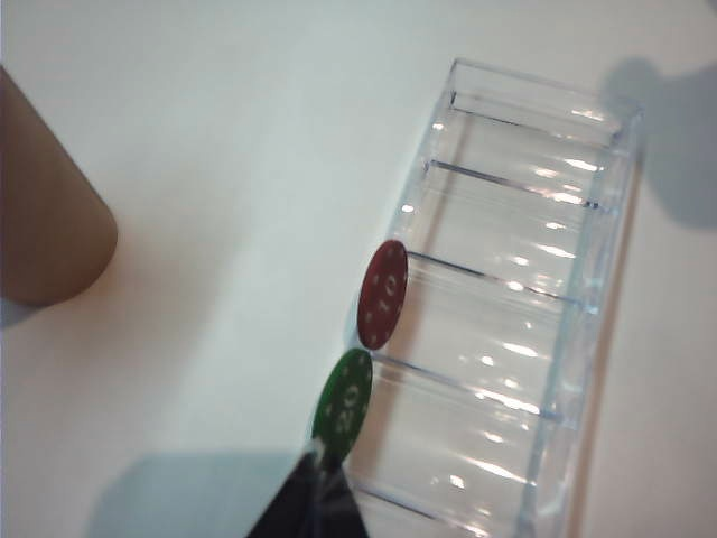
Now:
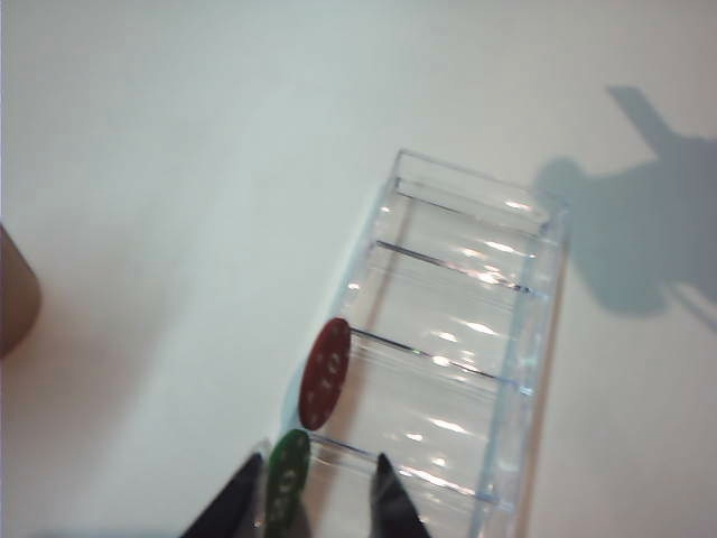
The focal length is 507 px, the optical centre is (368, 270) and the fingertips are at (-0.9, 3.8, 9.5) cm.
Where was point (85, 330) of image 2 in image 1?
[158, 258]
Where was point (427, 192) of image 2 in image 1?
[486, 105]
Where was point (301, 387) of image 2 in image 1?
[359, 308]
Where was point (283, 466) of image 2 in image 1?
[346, 382]
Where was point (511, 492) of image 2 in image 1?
[575, 411]
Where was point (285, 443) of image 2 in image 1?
[346, 360]
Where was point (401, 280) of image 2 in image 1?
[459, 201]
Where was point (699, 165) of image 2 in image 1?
out of view
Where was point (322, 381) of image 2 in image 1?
[379, 303]
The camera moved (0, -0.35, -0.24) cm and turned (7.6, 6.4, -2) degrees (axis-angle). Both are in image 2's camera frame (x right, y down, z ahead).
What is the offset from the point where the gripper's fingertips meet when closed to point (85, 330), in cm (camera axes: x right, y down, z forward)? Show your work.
In image 1: (158, 258)
Lens distortion: small, but the point shifts too little to triangulate reliably
Estimated depth ~ 19.4 cm
Right of the camera = (x - centre x) * depth / focal length = (85 - 368) * 19.4 / 507 = -10.8 cm
Down from the camera = (y - centre y) * depth / focal length = (330 - 270) * 19.4 / 507 = 2.3 cm
From the fingertips = (right, down, depth) - fingertips = (-10.8, 2.3, 19.4) - (-0.9, 3.8, 9.5) = (-9.9, -1.5, 9.9) cm
Would the fingertips close on that exact spot? no
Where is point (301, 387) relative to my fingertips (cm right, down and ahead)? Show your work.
In image 1: (359, 308)
Lens distortion: small, but the point shifts too little to triangulate reliably
Estimated depth ~ 15.4 cm
Right of the camera = (x - centre x) * depth / focal length = (301 - 368) * 15.4 / 507 = -2.0 cm
Down from the camera = (y - centre y) * depth / focal length = (387 - 270) * 15.4 / 507 = 3.6 cm
From the fingertips = (right, down, depth) - fingertips = (-2.0, 3.6, 15.4) - (-0.9, 3.8, 9.5) = (-1.1, -0.2, 5.9) cm
Would the fingertips close on that exact spot? no
